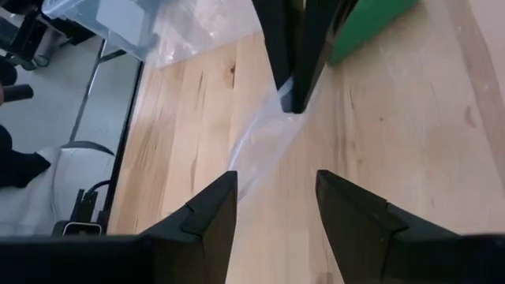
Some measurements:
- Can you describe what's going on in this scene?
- A light wooden tabletop fills most of the view, with two black gripper fingers reaching in from the bottom edge. Another black gripper-like piece comes down from the top, next to some clear plastic, with part of a green object to its right. Off the table on the left there are black cables and other dark equipment against a pale background.
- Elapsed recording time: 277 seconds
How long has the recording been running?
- 277 seconds
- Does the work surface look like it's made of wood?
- Yes, it does
- What is the distance that the fingertips are from the point near x=371, y=28 (cm)?
- Around 20.1 cm.
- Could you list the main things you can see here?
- Wooden tabletop, black grippers, clear plastic, a green object, black cables
